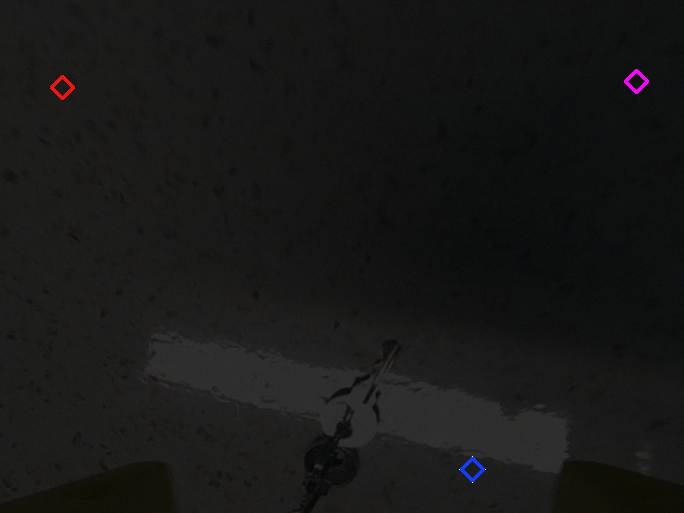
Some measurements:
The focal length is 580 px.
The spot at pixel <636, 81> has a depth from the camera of 114 millimeters.
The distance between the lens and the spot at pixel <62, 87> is 149 millimeters.
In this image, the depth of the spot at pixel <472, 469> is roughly 139 millimeters.
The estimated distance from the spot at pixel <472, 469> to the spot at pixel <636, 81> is 94 millimeters.
